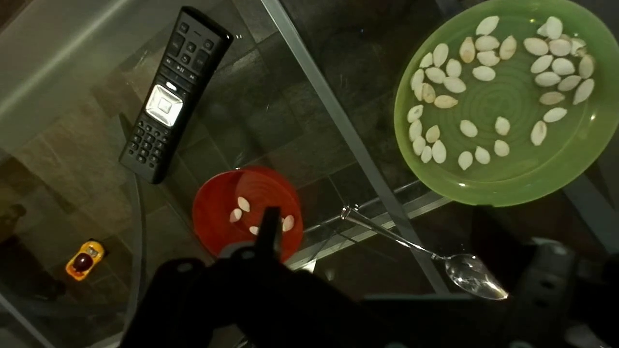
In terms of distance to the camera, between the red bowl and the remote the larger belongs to the red bowl.
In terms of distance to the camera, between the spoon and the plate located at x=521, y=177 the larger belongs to the spoon.
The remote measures 0.047 m across.
